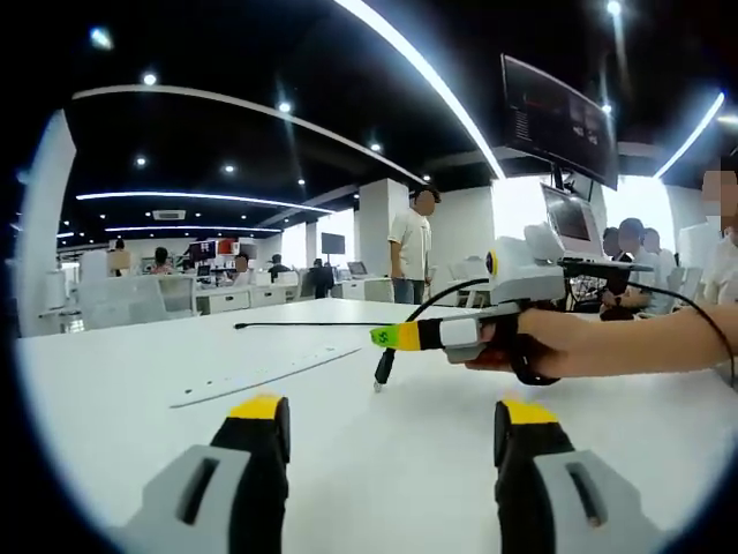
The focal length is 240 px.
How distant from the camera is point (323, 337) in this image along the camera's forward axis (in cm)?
45.6

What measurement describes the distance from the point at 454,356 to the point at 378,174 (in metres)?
4.951

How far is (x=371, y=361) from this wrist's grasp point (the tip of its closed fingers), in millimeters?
219

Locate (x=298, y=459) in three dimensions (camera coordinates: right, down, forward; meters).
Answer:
(-0.063, 0.125, 0.131)

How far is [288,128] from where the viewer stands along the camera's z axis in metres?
2.704

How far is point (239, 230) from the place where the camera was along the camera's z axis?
18.848 ft

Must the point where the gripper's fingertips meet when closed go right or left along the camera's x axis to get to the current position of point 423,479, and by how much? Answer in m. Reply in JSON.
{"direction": "right", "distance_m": 0.026}

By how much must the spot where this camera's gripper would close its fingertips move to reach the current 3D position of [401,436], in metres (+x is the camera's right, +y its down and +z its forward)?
(0.015, 0.070, 0.041)

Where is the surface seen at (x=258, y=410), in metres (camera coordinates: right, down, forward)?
(-0.061, 0.061, 0.094)

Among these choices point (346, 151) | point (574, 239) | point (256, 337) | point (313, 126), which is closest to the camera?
point (256, 337)

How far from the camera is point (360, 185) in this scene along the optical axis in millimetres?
5130

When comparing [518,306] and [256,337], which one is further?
[256,337]

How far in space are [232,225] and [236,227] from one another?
0.162 metres

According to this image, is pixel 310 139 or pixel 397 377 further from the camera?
pixel 310 139

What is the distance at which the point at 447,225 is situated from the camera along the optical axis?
529.0 centimetres

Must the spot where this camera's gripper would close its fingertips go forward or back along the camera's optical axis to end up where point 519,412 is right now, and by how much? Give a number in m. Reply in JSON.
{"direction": "back", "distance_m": 0.030}

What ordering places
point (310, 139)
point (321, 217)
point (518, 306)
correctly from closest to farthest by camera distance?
point (518, 306), point (310, 139), point (321, 217)

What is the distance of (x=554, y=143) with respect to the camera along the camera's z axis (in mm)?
543

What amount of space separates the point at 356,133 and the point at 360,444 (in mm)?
3766

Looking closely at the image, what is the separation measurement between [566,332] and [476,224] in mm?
5200

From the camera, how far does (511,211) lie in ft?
13.904

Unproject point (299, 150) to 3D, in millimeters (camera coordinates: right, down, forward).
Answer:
(-1425, -2178, 3364)

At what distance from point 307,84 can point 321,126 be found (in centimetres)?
65.9

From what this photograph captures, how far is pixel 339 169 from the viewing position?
4.266 metres

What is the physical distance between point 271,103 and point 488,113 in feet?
8.858

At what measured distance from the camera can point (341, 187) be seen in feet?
17.131

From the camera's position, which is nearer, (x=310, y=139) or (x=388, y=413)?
(x=388, y=413)
